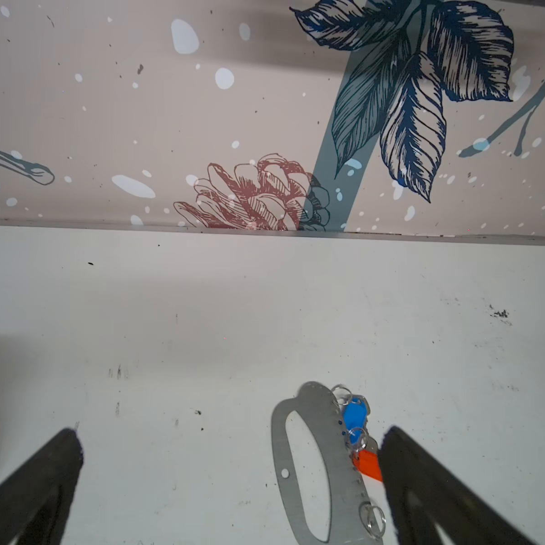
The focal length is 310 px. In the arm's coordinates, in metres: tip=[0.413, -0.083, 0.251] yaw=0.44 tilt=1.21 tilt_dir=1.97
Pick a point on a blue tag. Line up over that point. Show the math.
Blue tag: pixel (353, 416)
Where the gripper would land: (195, 525)
Offset right in the picture ≈ 0.171 m
Offset up in the picture ≈ 0.088 m
Picture right, in the arm's axes = (cos(yaw), sin(yaw)) = (cos(0.44), sin(0.44)) = (0.905, 0.426)
Picture up, in the arm's axes = (-sin(yaw), cos(yaw)) = (-0.426, 0.905)
Move = offset right · picture right + offset up · picture up = 0.171 · (0.905, 0.426) + 0.088 · (-0.426, 0.905) = (0.117, 0.152) m
Goal = tip + move = (0.413, -0.083) + (0.117, 0.152) = (0.530, 0.069) m
Length of the move = √(0.117² + 0.152²) = 0.192 m
Lined up to begin with (within 0.02 m)? 0.192 ≥ 0.02, so no
